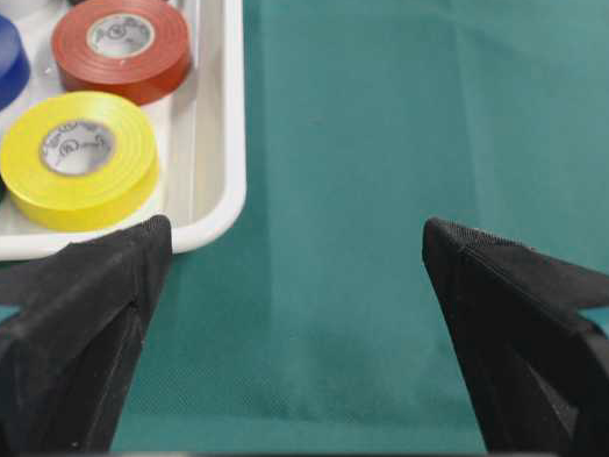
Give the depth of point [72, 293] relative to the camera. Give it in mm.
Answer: Roughly 114 mm.
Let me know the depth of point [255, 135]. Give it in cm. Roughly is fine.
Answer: Looks like 39 cm.
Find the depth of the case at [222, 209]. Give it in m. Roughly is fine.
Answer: 0.31 m.
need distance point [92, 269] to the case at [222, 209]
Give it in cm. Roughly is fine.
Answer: Somewhere around 19 cm.
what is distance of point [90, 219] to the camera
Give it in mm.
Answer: It's about 342 mm away.
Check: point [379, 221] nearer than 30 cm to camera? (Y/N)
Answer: N
